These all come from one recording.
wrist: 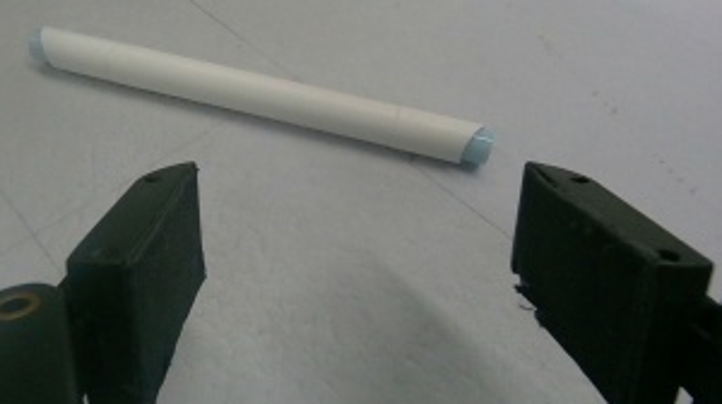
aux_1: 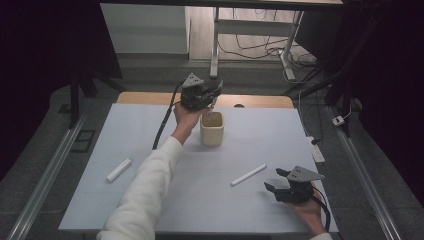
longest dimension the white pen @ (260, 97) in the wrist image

0.145 m.

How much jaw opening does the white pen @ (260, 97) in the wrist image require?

Approximately 0.013 m.

